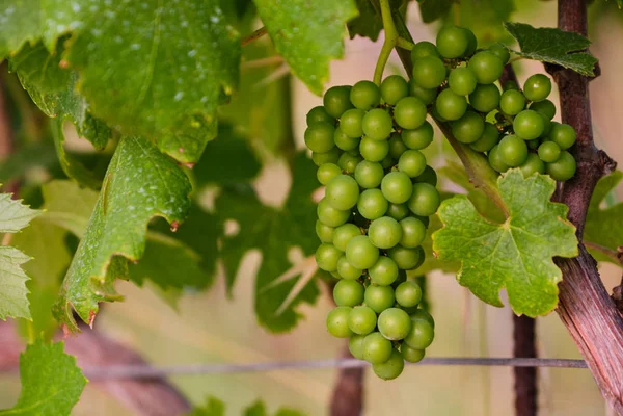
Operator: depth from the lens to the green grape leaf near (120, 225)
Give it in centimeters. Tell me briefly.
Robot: About 41.9cm from the camera.
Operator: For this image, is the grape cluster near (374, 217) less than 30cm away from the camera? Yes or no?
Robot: no
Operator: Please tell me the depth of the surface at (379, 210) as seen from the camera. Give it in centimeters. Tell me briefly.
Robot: Depth: 41.6cm.
